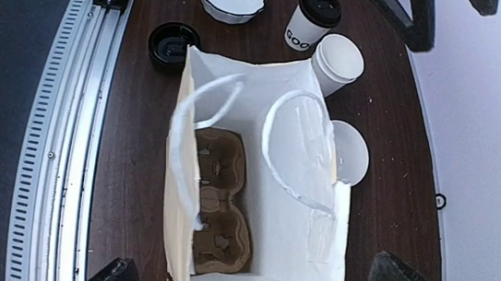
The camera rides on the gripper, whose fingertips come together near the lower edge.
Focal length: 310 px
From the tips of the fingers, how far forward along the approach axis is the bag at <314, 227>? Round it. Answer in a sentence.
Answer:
In the pointing direction, the distance still to close between the jaws and the bag at <314, 227> is 15 centimeters.
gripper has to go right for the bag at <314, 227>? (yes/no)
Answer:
Yes
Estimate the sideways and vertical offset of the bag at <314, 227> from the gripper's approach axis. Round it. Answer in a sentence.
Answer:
The in-plane displacement from the gripper axis to the bag at <314, 227> amounts to 6 centimeters to the right and 12 centimeters down.
